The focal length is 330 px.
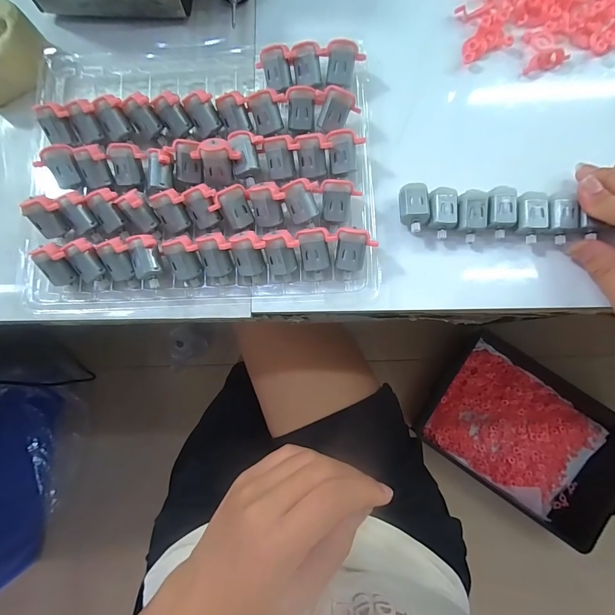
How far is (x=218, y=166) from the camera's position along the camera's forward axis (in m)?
0.233

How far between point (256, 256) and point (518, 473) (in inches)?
41.58

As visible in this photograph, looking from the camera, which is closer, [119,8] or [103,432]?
[119,8]

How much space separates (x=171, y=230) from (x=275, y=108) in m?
0.116

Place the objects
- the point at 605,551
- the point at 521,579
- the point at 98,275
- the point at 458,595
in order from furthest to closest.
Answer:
the point at 521,579 → the point at 605,551 → the point at 458,595 → the point at 98,275

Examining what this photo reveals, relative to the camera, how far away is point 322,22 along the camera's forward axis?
278 mm

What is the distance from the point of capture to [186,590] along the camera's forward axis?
0.185 meters

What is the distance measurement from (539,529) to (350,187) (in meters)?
1.148

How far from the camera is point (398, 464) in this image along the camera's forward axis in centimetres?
41.5

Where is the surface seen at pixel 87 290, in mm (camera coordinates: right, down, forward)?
(-158, -12, 237)

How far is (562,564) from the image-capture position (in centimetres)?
86.3

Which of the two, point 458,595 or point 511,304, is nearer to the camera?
point 511,304

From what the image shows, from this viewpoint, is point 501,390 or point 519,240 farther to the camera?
point 501,390

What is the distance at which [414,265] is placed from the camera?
240 millimetres

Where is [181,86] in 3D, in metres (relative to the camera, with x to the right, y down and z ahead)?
(-0.101, -0.176, 0.270)

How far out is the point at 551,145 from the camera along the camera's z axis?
0.830 ft

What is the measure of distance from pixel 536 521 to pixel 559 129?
3.494ft

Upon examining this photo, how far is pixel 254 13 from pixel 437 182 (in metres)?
0.211

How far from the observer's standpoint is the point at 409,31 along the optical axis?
274 millimetres

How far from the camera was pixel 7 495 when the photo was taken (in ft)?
2.710

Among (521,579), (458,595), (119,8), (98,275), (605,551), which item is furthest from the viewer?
(521,579)

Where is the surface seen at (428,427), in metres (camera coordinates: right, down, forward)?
(0.339, 0.340, 0.941)

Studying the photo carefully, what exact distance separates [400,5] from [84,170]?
282mm
